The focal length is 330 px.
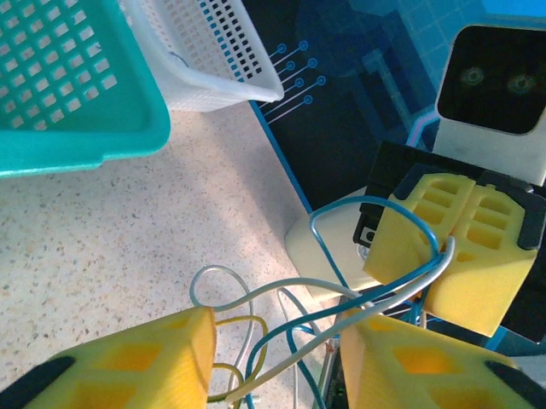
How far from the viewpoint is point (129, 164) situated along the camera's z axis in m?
0.30

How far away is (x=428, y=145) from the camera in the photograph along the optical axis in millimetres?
604

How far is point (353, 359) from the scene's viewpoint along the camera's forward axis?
80 mm

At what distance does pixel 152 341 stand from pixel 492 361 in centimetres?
6.8

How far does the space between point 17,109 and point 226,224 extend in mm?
233

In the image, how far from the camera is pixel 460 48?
13.8 centimetres

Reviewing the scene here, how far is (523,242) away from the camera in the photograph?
0.356 feet

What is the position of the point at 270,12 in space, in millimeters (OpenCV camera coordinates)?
(-6, -367, 630)

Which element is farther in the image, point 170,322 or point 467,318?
point 467,318

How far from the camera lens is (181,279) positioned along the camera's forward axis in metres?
0.30

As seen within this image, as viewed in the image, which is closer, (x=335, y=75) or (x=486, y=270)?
(x=486, y=270)

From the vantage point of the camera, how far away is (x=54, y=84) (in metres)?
0.20

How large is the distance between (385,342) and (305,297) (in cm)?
43.8

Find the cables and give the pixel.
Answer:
(348, 302)

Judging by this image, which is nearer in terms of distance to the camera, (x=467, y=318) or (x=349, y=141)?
(x=467, y=318)

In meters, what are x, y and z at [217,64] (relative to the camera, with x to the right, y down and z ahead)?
(-0.075, -0.191, 0.451)

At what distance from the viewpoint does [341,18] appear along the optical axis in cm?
59.4

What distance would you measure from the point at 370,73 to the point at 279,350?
19.46 inches
